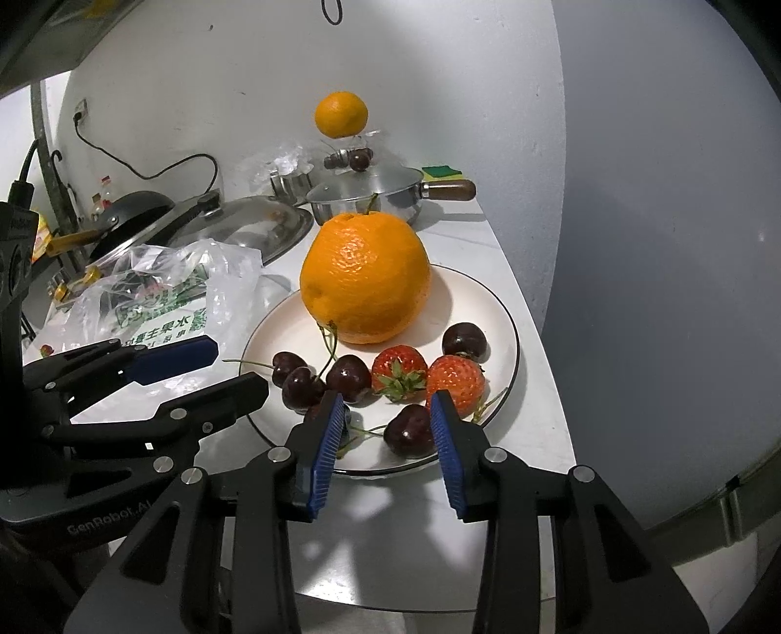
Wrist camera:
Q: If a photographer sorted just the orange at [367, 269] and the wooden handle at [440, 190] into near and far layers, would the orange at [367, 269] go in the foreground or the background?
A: The foreground.
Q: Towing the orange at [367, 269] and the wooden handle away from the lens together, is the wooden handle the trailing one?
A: No.
